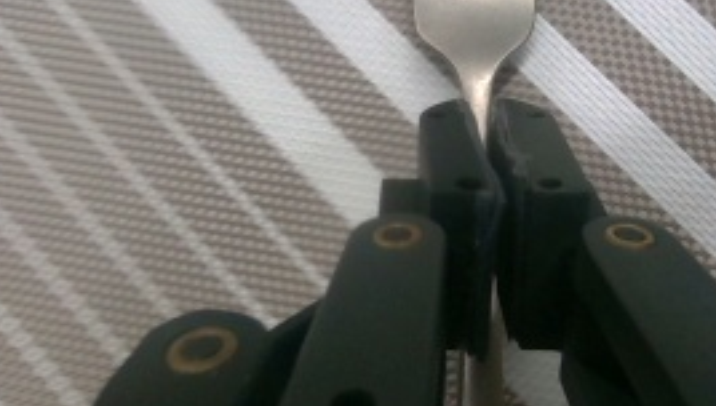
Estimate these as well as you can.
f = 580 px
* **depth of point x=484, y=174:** 3.4 inches
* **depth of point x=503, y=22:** 4.2 inches
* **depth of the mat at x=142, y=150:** 5.0 inches
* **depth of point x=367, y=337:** 2.4 inches
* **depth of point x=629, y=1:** 4.3 inches
